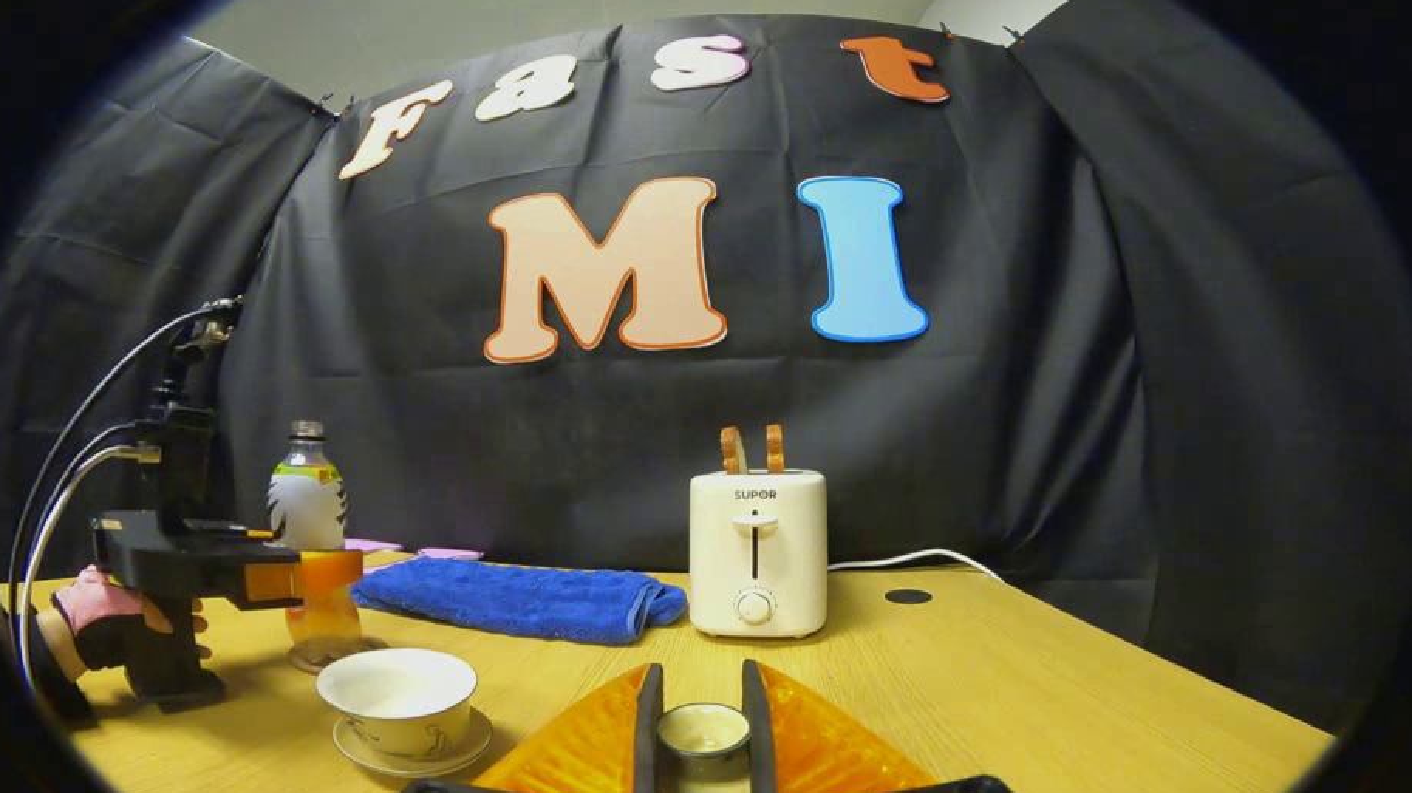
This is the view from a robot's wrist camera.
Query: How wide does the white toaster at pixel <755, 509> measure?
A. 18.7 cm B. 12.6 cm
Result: B
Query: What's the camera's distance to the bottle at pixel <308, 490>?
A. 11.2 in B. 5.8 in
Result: A
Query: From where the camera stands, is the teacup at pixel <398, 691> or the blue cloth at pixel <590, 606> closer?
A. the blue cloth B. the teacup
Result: B
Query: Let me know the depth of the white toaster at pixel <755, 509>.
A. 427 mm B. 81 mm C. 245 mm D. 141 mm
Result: A
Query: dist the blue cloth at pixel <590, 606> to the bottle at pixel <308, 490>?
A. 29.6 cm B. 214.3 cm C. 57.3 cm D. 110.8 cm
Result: A
